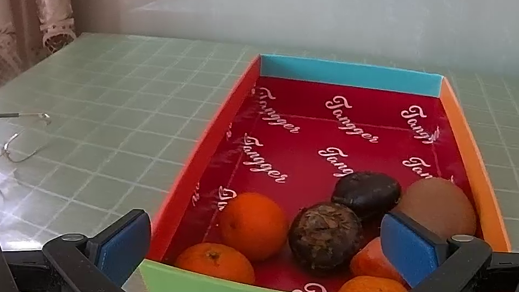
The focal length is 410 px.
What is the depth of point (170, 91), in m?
0.421
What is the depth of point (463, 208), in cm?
20.5
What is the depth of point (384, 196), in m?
0.235
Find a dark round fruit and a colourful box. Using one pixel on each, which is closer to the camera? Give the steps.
Dark round fruit: pixel (326, 231), depth ≈ 21.5 cm
Colourful box: pixel (299, 123), depth ≈ 36.4 cm
Comparison: 21.5 < 36.4
Closer to the camera: dark round fruit
